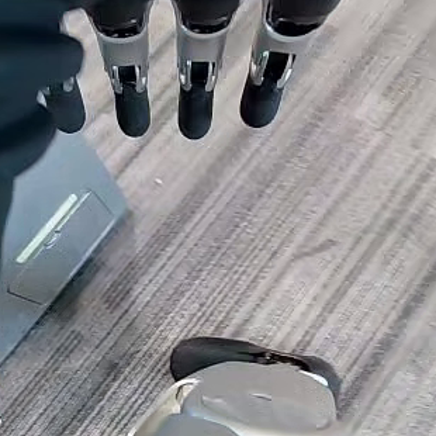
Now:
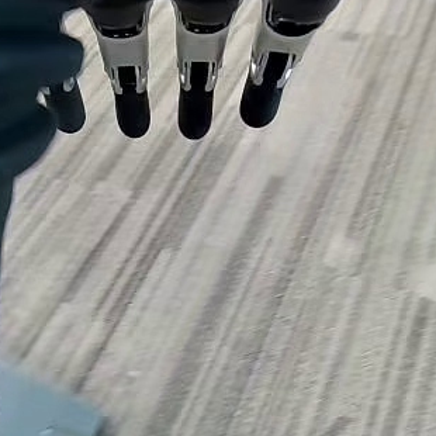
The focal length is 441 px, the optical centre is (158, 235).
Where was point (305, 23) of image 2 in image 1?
on the gripper
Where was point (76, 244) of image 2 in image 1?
hidden
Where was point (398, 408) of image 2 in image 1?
[380, 240]
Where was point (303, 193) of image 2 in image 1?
[353, 47]
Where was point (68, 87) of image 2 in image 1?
on the gripper
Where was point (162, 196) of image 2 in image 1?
hidden
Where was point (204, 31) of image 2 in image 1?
on the gripper
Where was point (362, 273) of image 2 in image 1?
[386, 129]
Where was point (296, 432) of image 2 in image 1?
[288, 245]
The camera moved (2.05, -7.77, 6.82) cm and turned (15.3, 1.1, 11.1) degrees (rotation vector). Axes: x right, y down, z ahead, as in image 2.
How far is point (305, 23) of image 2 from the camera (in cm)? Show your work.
Match in image 1: it moves with the camera, so can't triangulate
Depth by eye ≈ 11.7 cm
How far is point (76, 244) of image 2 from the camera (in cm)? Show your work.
Match in image 1: hidden, so can't triangulate
Depth by eye ≈ 66.0 cm
